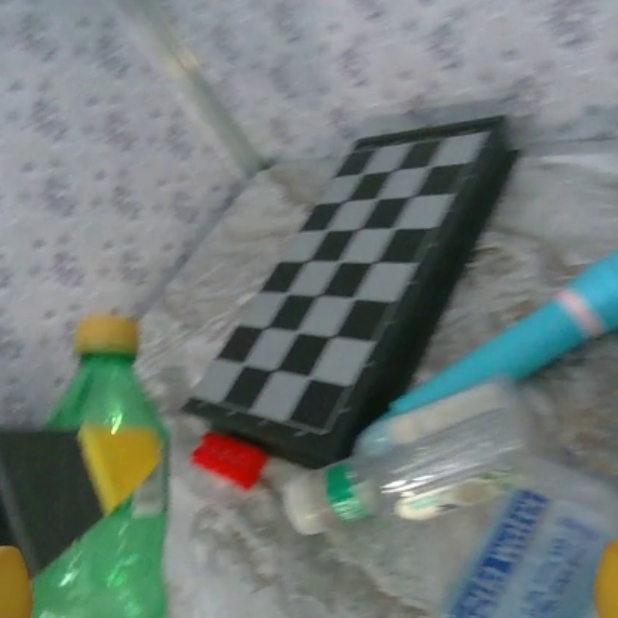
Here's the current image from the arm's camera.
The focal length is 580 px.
(1) Suppose the blue-labelled bottle at [528, 590] was accidentally set down in the red cap at [224, 460]'s spot. To return it, should it go left or right in this view?
Solution: Right.
(2) Which of left or right would make the claim 'the blue-labelled bottle at [528, 590] isn't on the gripper's ___' the truth, judging by the camera view?
Solution: Left.
(3) When the gripper slides sideways to push the red cap at [224, 460], which side of the gripper leads, left or right, from the camera's view?
Solution: Left.
